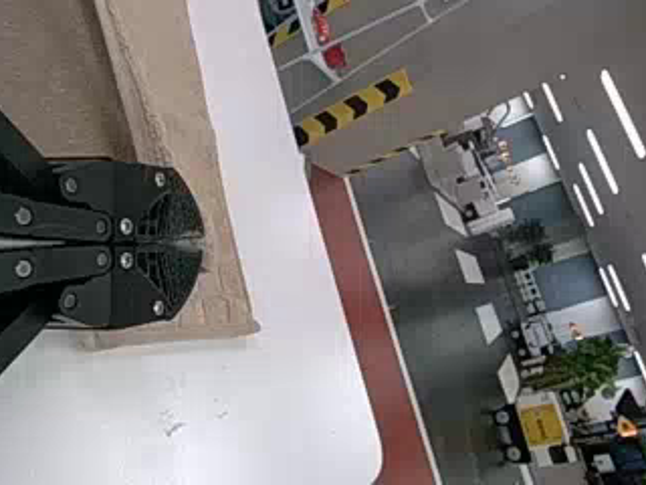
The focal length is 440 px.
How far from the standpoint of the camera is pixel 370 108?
91.09 inches

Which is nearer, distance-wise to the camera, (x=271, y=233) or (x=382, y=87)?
(x=271, y=233)

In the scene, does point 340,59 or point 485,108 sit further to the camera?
point 485,108

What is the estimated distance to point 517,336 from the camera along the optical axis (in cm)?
891.1

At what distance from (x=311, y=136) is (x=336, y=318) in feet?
6.621

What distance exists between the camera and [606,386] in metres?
7.434

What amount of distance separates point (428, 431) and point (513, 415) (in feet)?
7.378

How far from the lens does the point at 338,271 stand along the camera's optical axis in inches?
105.12

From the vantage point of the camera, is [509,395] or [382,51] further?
[509,395]

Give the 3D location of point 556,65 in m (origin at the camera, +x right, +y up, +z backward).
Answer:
(1.325, 1.005, -2.392)

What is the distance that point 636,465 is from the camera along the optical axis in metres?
10.322

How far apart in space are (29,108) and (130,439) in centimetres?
23.7

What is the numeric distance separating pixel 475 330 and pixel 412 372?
2.855 m

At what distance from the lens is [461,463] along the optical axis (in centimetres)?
341.4

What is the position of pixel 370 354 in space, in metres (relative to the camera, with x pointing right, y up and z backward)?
(0.292, -0.681, -2.655)

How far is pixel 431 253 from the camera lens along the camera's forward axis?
5.061 metres

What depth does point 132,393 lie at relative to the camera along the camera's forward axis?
12.15 inches

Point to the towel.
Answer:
(202, 160)
